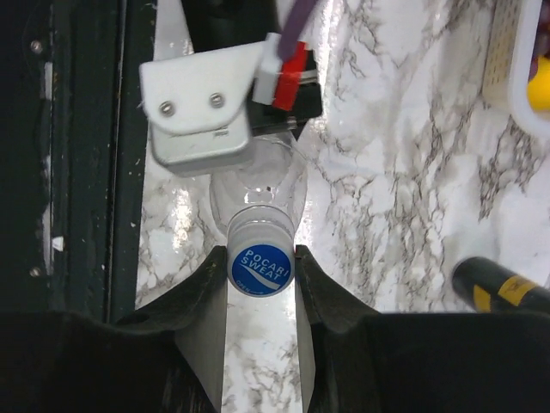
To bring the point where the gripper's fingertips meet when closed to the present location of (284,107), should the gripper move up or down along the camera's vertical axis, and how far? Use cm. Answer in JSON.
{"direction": "up", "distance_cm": 5.7}

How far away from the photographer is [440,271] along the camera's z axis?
1.272 feet

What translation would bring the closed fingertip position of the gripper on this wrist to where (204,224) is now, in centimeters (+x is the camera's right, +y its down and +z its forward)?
(-7.5, -0.1, 22.5)

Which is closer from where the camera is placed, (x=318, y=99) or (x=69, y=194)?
(x=318, y=99)

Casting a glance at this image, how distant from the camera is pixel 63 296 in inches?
15.28

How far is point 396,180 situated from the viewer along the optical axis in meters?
0.367

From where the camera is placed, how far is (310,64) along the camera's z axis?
18.3 cm

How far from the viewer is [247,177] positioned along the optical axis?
0.160 metres

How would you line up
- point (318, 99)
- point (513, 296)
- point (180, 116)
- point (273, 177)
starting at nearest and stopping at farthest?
point (180, 116) → point (273, 177) → point (318, 99) → point (513, 296)

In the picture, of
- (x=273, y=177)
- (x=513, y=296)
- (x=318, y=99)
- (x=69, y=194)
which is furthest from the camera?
(x=69, y=194)

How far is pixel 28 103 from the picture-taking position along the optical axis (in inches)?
13.55

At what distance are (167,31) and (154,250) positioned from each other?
23.1cm

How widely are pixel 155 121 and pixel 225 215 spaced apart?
2.14 inches

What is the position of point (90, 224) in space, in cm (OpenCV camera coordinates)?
(-20.8, 1.8, 37.4)

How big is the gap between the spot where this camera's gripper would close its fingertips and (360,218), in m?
0.246

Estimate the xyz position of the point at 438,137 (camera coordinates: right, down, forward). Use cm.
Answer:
(17.3, -7.6, 35.9)

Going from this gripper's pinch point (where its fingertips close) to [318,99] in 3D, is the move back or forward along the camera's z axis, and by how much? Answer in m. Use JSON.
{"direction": "forward", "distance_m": 0.037}

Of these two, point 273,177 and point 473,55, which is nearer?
point 273,177

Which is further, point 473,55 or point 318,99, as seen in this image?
point 473,55

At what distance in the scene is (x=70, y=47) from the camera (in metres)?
0.337

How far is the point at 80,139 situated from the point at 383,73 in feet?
1.070

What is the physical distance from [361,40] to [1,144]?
15.38 inches

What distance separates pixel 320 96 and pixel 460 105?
24.3 centimetres

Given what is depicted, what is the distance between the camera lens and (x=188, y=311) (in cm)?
7.7

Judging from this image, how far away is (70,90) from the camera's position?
34.6 centimetres

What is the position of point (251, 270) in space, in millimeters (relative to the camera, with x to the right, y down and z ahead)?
(-9, 21, 112)

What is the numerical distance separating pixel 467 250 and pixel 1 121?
52.5 cm
